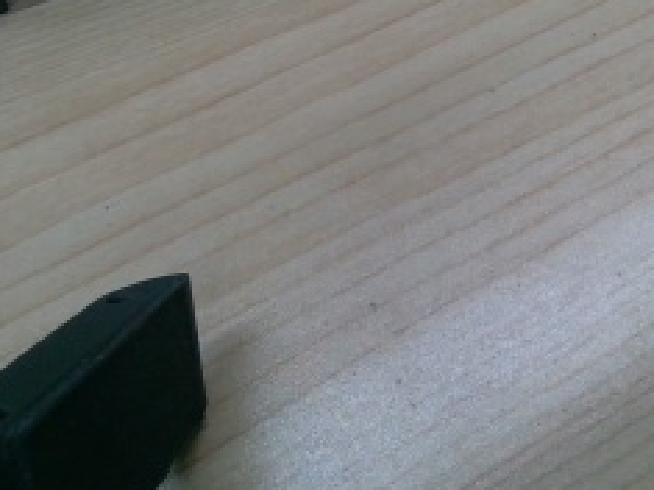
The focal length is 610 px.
Of point (588, 396) and point (491, 18), the lower depth value goes to point (588, 396).
Of point (165, 112) and point (555, 210), the lower depth value goes to point (555, 210).
Of point (126, 174) and point (535, 354), the lower depth value goes to point (535, 354).
Point (79, 224) has a depth from the camera of 10 cm.
Measured in 3D, the distance from point (79, 224) to point (491, 18) is 8 cm.
